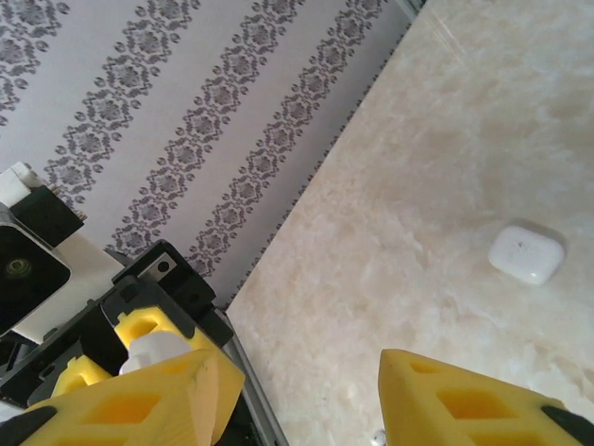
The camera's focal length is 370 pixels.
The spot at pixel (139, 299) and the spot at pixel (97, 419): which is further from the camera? The spot at pixel (139, 299).
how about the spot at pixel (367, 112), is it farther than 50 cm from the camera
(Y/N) Y.
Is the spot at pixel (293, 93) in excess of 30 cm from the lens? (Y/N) Y.
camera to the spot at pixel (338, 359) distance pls 46.5 cm.
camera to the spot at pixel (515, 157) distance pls 40.4 cm.
